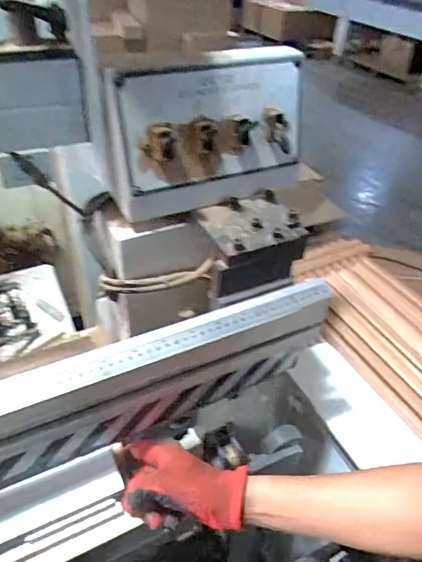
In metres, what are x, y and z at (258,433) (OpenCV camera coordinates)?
(0.098, 0.314, 0.897)

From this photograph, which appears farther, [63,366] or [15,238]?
[15,238]

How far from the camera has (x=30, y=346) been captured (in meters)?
0.824

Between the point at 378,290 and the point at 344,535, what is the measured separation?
0.592 metres

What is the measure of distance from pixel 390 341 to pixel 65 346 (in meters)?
0.586

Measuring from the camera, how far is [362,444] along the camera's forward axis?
70.3 cm

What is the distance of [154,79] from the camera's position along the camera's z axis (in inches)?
16.45

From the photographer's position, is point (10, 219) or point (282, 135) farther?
point (10, 219)

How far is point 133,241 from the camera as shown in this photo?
506 millimetres

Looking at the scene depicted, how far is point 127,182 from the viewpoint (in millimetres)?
462

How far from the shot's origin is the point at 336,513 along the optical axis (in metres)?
0.431

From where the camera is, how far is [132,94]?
0.417 metres

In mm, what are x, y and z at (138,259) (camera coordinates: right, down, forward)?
(-87, -26, 524)

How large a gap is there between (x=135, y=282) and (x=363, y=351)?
487mm

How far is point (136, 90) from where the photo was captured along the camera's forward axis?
41.7cm

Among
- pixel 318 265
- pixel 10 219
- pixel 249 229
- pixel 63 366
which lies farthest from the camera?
pixel 318 265

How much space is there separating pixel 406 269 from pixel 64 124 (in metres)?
2.163

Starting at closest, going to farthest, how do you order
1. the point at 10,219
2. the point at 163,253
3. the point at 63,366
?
the point at 63,366, the point at 163,253, the point at 10,219

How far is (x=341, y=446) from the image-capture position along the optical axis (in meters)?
0.708

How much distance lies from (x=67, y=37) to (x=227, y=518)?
1.634 feet

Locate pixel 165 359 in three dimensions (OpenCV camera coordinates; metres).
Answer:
(-0.046, 0.080, 0.443)

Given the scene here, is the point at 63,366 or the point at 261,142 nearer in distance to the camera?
the point at 63,366

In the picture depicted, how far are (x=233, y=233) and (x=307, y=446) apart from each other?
0.530m
